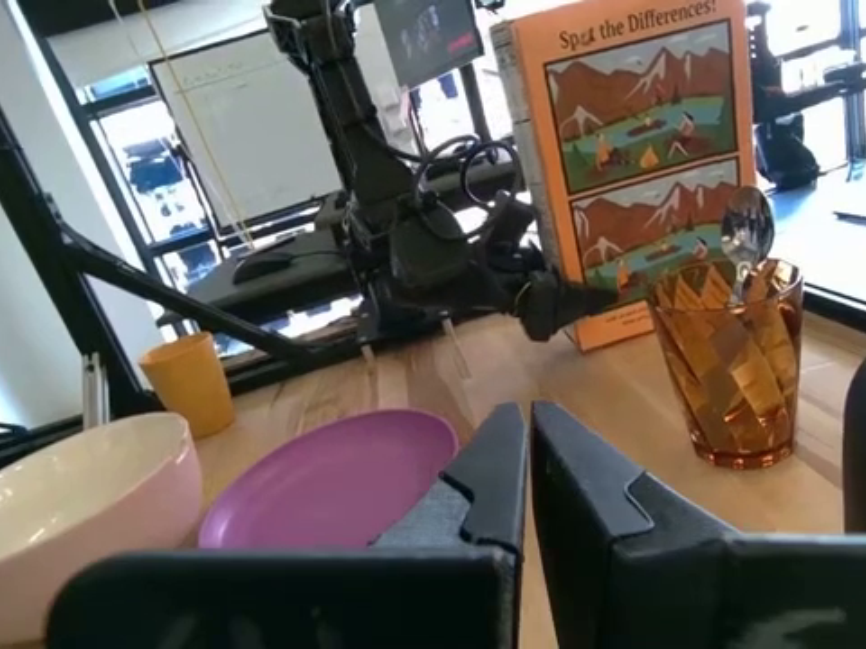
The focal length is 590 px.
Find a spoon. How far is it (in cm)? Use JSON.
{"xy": [749, 219], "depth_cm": 35.7}
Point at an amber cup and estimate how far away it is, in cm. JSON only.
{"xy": [729, 343], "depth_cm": 32.4}
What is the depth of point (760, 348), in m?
0.324
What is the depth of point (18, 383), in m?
3.038
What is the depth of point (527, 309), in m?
0.500
